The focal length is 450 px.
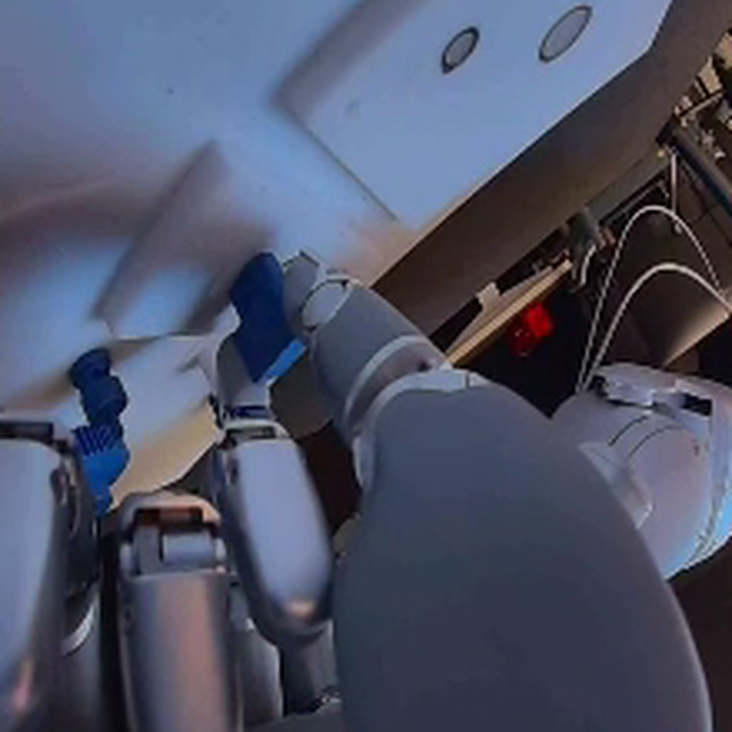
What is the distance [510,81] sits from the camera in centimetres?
14.3

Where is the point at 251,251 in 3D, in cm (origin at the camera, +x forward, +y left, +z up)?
(13.1, 3.4, 2.8)

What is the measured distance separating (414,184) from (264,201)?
71 millimetres

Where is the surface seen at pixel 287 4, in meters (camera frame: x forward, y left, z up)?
(0.080, 0.015, 0.058)

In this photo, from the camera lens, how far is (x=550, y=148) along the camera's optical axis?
0.269 metres

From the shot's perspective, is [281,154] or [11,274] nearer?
[11,274]

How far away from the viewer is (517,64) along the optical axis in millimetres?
135

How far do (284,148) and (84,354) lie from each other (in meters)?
0.077

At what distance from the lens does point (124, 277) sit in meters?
0.106

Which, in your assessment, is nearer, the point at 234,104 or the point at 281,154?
the point at 234,104

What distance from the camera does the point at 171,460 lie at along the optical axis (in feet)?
0.906

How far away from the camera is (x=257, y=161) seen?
4.27 inches

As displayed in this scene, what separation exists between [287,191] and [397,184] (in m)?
0.049

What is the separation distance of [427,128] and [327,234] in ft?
0.152

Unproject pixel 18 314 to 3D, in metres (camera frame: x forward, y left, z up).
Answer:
(0.087, 0.082, 0.013)

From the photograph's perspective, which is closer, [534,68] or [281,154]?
[281,154]

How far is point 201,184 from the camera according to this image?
0.323ft

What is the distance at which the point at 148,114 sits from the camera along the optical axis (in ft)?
0.256

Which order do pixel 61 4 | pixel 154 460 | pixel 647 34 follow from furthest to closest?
pixel 154 460
pixel 647 34
pixel 61 4

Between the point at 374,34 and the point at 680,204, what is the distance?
5.176 ft

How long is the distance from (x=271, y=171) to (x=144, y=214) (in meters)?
0.034

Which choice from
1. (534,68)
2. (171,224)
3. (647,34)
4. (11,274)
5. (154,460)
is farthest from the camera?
(154,460)

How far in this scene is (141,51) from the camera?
0.066m
